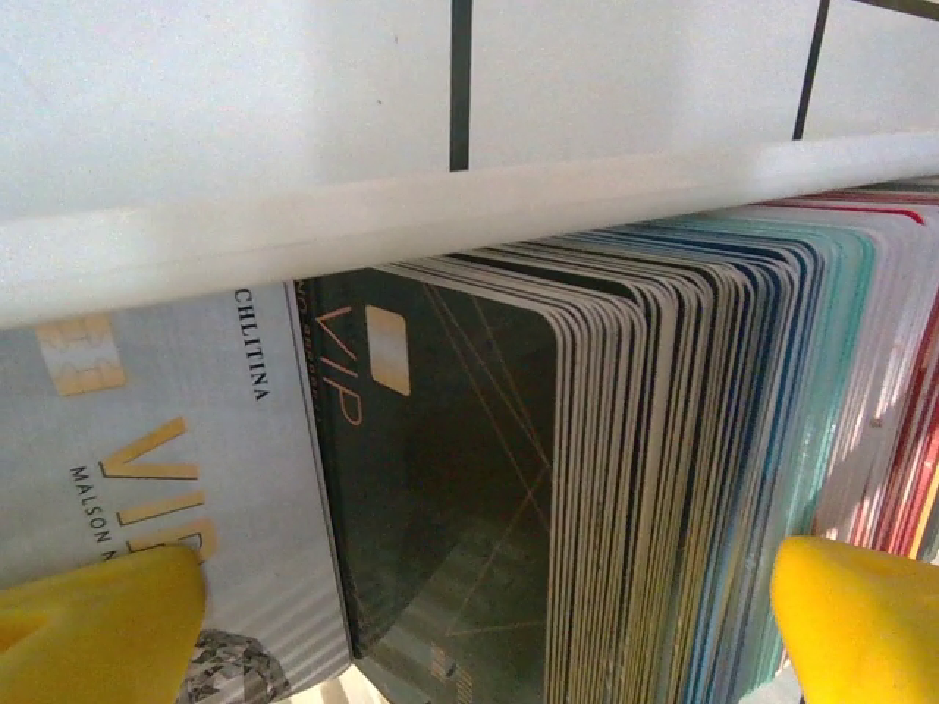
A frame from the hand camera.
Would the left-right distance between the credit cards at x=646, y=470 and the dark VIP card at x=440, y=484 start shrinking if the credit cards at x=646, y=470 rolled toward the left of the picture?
yes
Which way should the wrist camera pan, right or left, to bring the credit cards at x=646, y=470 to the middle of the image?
right
